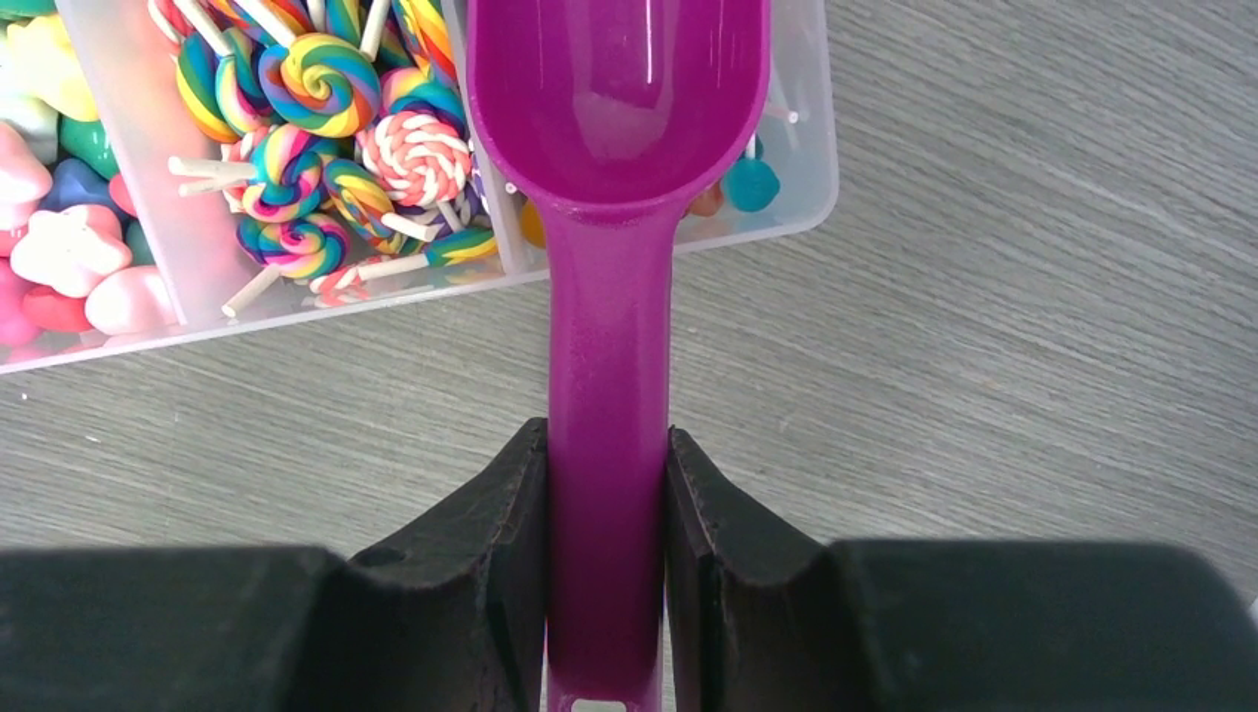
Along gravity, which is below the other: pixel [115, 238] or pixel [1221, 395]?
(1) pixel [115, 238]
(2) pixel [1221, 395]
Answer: 2
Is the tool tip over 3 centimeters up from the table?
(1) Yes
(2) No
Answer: 1
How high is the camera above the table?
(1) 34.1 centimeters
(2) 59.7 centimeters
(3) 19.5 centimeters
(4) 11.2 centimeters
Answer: 3
